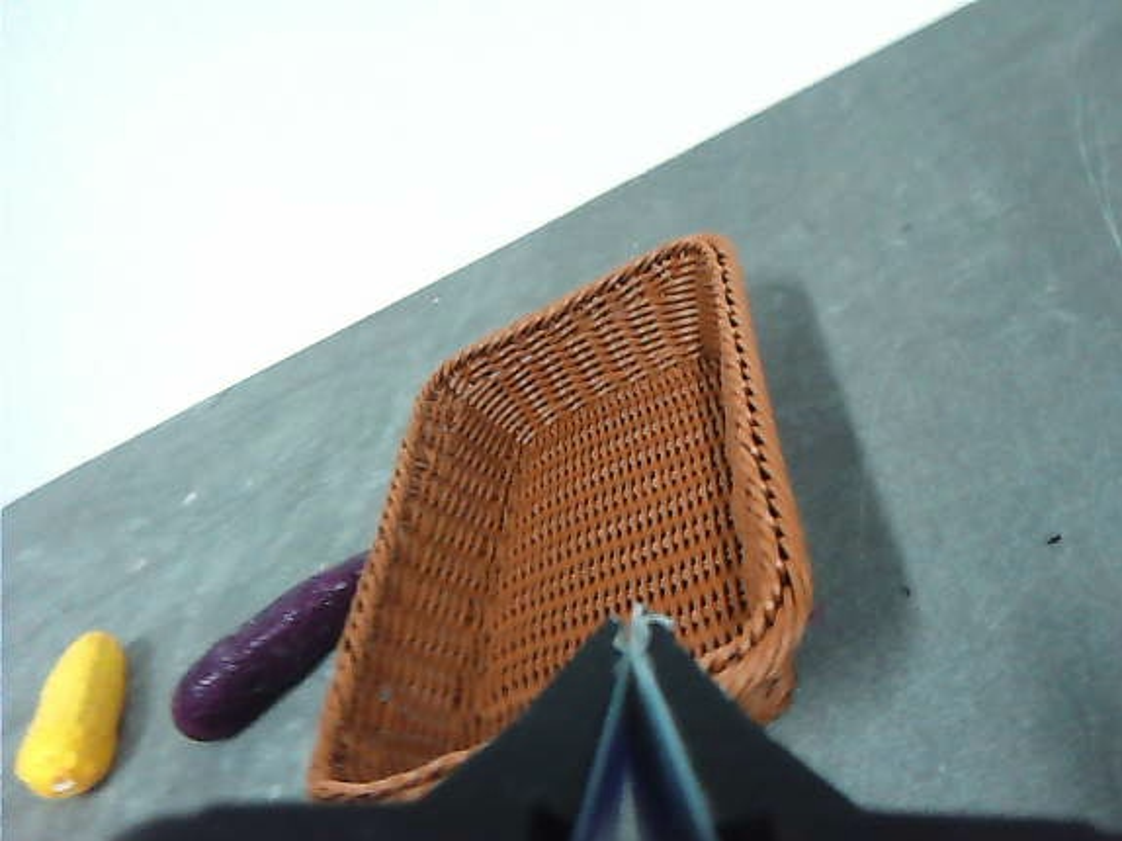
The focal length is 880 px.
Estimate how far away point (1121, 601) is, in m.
0.279
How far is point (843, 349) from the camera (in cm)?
43.7
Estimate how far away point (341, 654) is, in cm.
34.1
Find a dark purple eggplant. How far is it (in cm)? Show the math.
Position in the image: (249, 669)
Opposite edges: (251, 618), (302, 677)
Span in the image = sqrt((302 - 251)^2 + (677 - 618)^2) = 78 px
Real span ≈ 4.0 cm
Distance = focal length * real span / span in the image = 880 * 4.0 / 78 = 45.1 cm
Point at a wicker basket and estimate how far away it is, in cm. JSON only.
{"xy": [593, 468], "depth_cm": 45.0}
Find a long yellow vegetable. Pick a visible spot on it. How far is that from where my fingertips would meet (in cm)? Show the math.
Where the fingertips would meet: pixel (648, 678), depth ≈ 12.3 cm
Long yellow vegetable: pixel (67, 752), depth ≈ 46.9 cm
Forward = object depth - fingertip depth = 46.9 - 12.3 = 34.6 cm
Right of the fingertips ≈ -30.6 cm
Down from the fingertips ≈ 12.2 cm
Straight-line distance = sqrt(forward^2 + right^2 + down^2) = sqrt(34.6^2 + (-30.6)^2 + 12.2^2) = 47.8 cm
